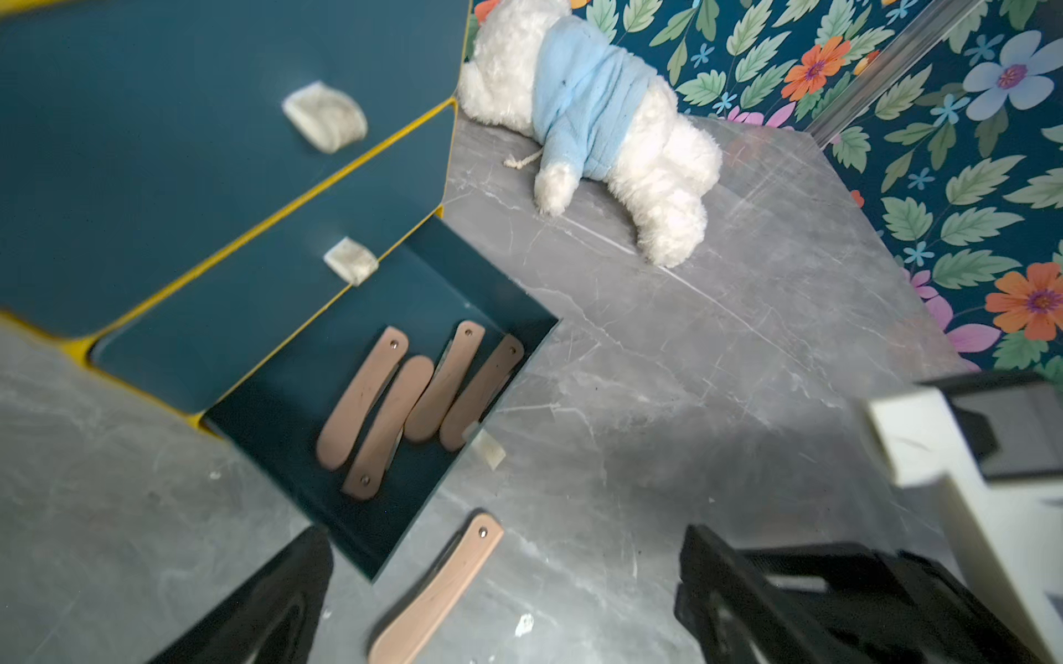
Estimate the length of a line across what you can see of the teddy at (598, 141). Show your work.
Real size ≈ 28.7 cm
Opposite edges: (476, 41), (704, 228)
Size in pixels = √((704 - 476)² + (228 - 41)²) = 295 px
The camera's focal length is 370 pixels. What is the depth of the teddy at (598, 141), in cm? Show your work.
Depth = focal length · real size / size in pixels = 370 · 28.7 / 295 = 36.0 cm
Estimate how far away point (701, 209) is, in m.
0.380
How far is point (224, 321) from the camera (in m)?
0.153
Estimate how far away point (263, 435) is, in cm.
24.4
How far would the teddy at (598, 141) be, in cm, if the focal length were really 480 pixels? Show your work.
Depth = focal length · real size / size in pixels = 480 · 28.7 / 295 = 46.7 cm
